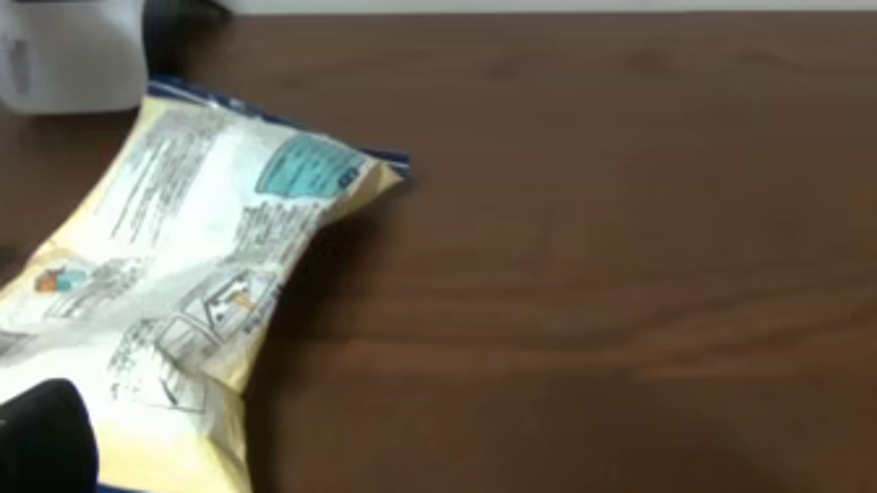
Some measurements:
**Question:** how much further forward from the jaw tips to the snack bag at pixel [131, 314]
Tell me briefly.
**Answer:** Something like 16.4 centimeters.

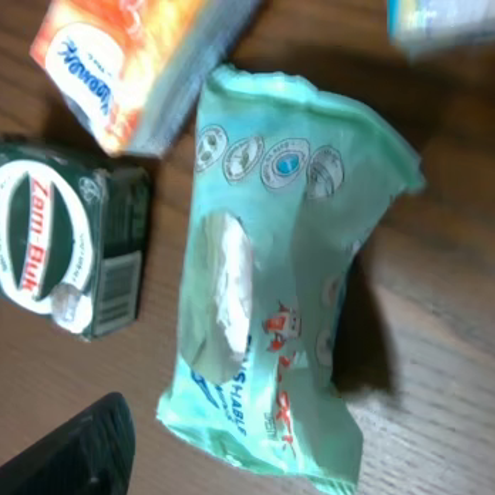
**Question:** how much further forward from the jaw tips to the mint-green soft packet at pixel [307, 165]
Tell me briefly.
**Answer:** Something like 3.7 centimeters.

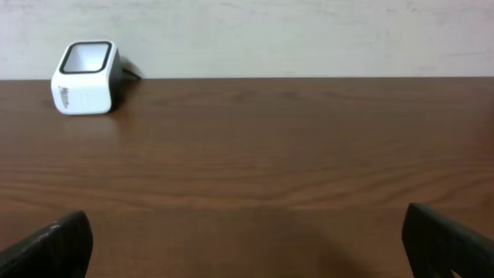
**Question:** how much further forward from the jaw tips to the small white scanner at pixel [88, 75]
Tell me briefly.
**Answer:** Something like 37.8 centimeters.

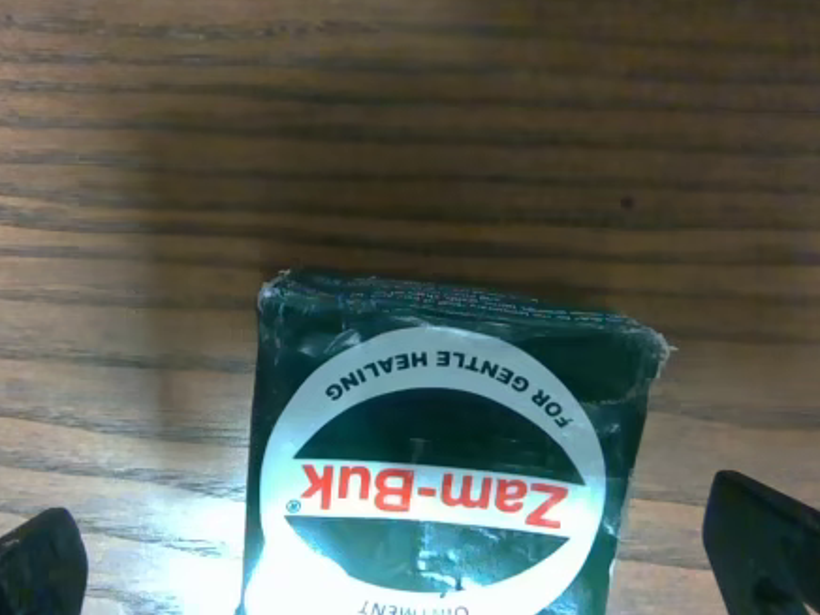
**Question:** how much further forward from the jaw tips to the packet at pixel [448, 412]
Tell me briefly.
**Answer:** Something like 0.9 centimeters.

